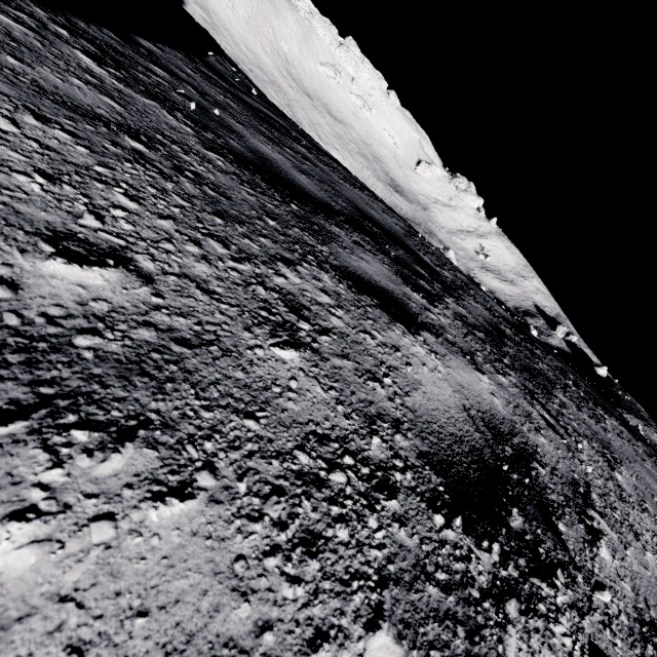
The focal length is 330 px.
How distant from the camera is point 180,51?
4.00 m

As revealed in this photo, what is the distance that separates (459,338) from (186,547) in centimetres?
219

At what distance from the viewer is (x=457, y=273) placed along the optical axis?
4938mm

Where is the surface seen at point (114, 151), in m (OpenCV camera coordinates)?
(-0.78, -0.65, 1.20)

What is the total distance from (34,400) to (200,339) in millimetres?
365

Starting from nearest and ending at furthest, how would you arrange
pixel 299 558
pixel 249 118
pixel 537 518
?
pixel 299 558, pixel 537 518, pixel 249 118

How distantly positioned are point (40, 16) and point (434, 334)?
2.82 meters

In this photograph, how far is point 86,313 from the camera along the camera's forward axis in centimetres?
73

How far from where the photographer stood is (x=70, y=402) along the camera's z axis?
602 mm

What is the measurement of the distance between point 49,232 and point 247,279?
55 cm

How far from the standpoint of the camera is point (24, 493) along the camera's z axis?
491mm

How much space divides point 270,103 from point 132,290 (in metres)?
6.97

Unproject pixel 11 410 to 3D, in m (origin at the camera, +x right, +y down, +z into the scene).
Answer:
(-0.52, 0.14, 0.54)

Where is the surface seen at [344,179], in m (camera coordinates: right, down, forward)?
(0.23, -2.14, 4.71)

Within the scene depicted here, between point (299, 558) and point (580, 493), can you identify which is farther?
point (580, 493)

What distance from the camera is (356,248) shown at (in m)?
2.35

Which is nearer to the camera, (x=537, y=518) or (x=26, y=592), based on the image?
(x=26, y=592)

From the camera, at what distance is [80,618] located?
1.47 ft

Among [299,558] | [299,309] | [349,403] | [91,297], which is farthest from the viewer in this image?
[299,309]

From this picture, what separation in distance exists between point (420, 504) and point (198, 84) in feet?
12.8

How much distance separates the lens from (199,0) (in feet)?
237

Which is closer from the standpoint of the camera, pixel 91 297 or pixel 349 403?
pixel 91 297

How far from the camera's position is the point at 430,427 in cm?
130
